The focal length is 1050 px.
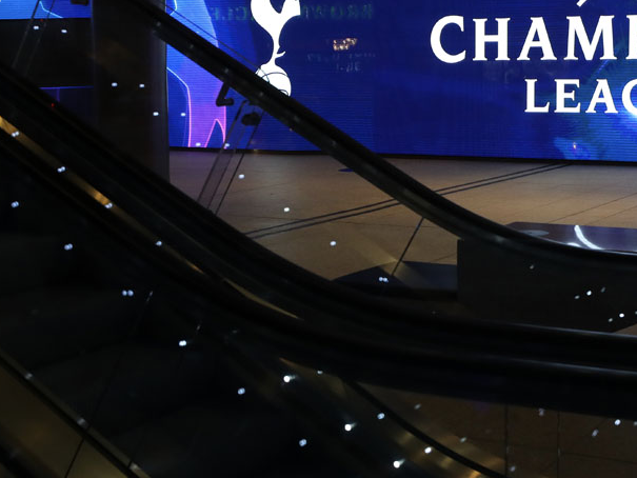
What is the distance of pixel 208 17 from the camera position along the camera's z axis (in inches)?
612

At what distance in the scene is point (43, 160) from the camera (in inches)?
162

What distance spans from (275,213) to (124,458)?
3.69m

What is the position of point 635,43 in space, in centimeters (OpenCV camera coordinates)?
(387, -239, 1263)

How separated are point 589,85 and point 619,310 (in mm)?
8540

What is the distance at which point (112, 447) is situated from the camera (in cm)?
268

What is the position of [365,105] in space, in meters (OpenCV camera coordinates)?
(0.66, -1.85, 14.62)

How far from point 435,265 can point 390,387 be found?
279 centimetres

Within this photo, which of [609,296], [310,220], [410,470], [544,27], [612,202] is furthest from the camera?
[544,27]

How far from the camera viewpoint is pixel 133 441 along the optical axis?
107 inches

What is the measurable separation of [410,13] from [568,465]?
12.4m

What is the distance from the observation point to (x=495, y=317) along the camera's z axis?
5.26m

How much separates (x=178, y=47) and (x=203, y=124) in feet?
2.62

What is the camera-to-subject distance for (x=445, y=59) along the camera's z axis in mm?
13951

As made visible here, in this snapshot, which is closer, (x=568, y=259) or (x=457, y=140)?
(x=568, y=259)

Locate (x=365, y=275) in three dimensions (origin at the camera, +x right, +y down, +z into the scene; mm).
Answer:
(239, 183, 5304)

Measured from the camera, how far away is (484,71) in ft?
44.8

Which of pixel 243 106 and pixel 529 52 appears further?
pixel 529 52

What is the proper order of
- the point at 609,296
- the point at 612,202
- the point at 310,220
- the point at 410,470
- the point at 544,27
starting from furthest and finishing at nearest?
the point at 544,27 → the point at 612,202 → the point at 310,220 → the point at 609,296 → the point at 410,470

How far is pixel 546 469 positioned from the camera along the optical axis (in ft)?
7.49

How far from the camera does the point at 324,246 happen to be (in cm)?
542

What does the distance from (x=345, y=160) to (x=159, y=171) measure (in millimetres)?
2198

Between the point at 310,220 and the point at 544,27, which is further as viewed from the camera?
the point at 544,27
